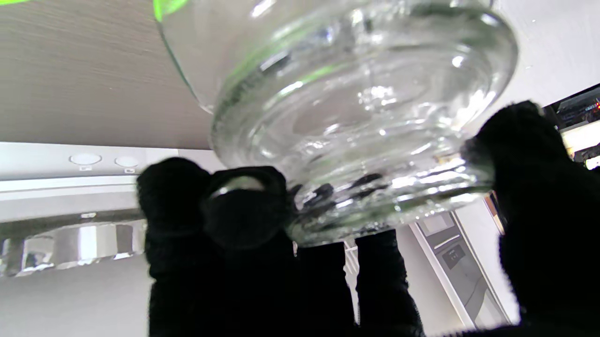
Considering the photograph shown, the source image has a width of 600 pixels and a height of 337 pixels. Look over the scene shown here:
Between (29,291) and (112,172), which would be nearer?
(29,291)

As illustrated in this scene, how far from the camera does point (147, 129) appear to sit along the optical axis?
0.32m

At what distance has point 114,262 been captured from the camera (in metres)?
0.29

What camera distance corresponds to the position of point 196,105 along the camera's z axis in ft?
0.97

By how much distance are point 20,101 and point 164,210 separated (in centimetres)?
29.2

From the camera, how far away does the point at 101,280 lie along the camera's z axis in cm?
27.7

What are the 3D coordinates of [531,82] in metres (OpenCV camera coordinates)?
(0.416, -0.154, 0.466)

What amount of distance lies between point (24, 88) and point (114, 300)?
22.4cm

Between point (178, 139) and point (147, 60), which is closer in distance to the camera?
point (147, 60)

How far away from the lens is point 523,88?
18.90 inches

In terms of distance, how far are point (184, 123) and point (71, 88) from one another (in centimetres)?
11.3

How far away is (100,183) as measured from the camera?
0.32 m

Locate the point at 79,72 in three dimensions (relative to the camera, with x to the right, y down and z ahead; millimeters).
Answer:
(-193, -80, 215)

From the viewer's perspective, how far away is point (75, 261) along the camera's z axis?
0.27m

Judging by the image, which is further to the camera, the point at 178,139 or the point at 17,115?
the point at 178,139

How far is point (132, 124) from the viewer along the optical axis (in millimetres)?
300

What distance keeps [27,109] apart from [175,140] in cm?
14.5

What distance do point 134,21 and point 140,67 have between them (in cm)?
4.9

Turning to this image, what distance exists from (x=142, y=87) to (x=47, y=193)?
0.17 metres

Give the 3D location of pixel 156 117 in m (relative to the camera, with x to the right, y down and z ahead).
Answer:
(-0.175, -0.057, 0.297)

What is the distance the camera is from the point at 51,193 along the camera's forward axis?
28.2 centimetres

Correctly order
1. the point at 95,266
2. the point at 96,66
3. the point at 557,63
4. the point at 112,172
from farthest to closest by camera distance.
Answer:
the point at 557,63
the point at 112,172
the point at 95,266
the point at 96,66

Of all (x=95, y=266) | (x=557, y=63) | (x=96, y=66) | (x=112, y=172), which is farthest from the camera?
(x=557, y=63)
